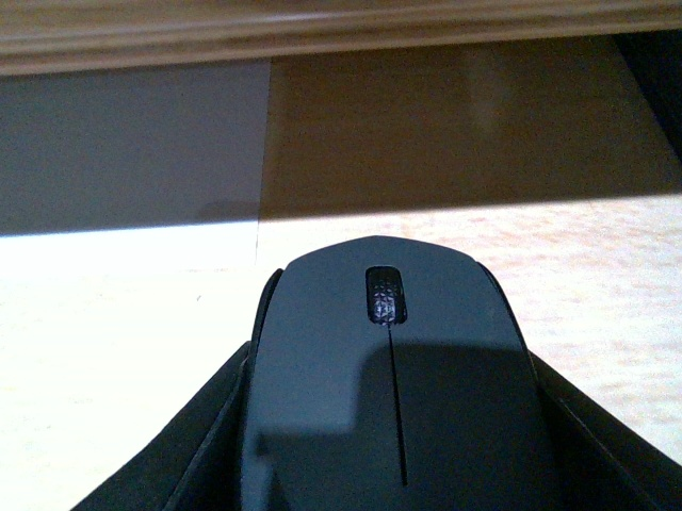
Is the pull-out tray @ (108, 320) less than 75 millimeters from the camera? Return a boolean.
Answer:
False
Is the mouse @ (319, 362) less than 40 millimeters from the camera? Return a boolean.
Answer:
False
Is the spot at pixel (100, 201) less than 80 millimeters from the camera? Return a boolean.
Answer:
False
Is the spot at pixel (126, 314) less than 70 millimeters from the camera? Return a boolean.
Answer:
False
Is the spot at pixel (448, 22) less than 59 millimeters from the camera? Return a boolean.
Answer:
False
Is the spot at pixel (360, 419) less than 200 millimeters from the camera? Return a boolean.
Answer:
True
